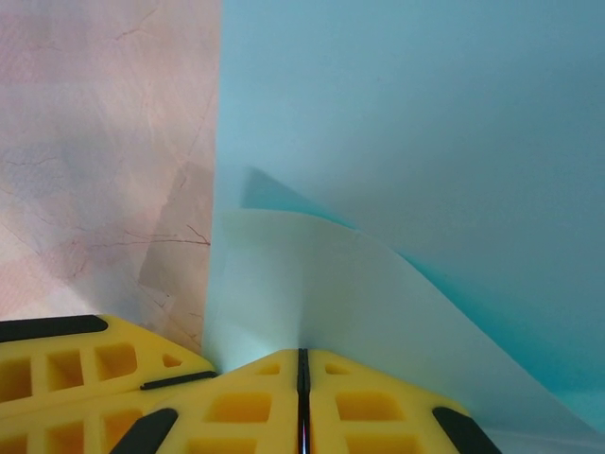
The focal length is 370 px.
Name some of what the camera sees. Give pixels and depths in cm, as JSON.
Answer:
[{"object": "paper", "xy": [426, 123], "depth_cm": 5.8}]

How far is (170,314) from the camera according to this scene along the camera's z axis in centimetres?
12.2

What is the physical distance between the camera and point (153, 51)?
8.4cm

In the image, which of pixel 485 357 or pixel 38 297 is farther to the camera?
pixel 38 297

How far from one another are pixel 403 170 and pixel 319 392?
4.2cm

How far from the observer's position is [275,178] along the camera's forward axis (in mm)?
78

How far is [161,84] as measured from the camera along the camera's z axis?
0.285 ft

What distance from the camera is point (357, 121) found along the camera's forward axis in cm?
6.4

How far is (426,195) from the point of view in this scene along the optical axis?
0.205 ft

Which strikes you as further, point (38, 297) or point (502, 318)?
point (38, 297)

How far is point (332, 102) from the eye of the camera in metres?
0.066

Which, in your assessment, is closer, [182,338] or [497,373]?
[497,373]

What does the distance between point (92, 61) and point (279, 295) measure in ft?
0.259

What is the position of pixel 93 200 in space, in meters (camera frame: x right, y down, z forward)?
(-0.068, -0.009, 0.123)

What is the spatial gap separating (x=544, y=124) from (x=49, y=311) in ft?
0.707

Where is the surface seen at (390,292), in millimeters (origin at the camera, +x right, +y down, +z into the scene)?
(18, 12, 71)

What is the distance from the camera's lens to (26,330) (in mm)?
98

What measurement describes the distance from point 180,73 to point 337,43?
0.039 m
